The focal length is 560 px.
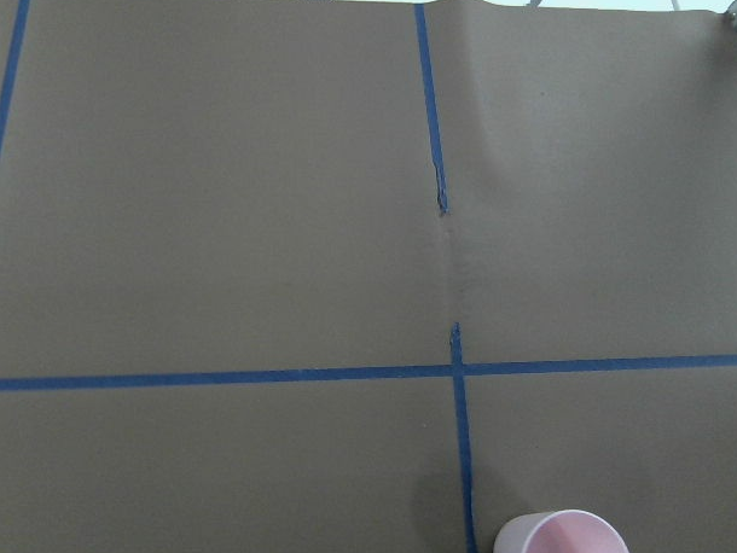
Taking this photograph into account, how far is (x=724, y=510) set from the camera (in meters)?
0.467

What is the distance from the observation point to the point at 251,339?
468 millimetres

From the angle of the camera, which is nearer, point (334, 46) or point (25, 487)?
point (25, 487)

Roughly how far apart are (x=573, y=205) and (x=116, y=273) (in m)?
0.422

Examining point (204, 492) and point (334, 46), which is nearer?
point (204, 492)

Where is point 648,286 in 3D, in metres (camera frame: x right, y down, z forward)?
(0.262, 0.010, 0.527)

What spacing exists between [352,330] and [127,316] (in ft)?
0.610

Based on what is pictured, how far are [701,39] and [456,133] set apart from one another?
0.325 meters

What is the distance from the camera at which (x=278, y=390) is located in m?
0.457

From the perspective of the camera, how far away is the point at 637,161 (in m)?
0.571

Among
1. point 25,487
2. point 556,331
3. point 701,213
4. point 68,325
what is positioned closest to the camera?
point 25,487

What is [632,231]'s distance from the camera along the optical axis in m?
0.544

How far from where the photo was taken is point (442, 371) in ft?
1.569

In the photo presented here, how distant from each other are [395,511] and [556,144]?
14.98 inches

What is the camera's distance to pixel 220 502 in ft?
1.397

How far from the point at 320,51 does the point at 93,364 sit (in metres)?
0.366

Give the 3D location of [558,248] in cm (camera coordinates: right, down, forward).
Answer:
(17.9, -2.7, 52.9)

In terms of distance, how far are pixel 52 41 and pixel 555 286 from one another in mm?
533

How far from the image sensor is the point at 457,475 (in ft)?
1.485

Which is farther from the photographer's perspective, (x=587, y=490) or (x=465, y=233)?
(x=465, y=233)

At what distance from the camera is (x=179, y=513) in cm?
42.0

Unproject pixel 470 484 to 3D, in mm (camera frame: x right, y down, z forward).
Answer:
(82, 167, 451)

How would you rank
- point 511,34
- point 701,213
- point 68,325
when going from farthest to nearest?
1. point 511,34
2. point 701,213
3. point 68,325
